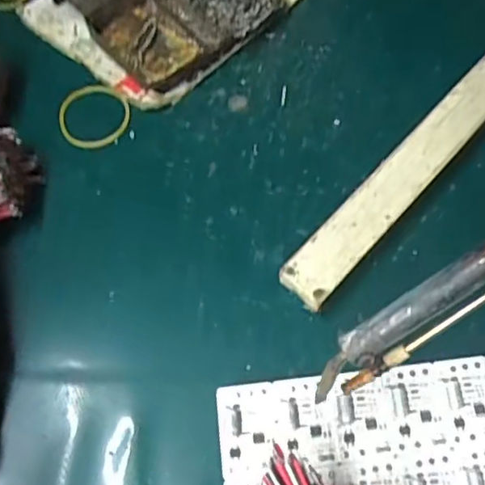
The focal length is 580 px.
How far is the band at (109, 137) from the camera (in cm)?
34.2
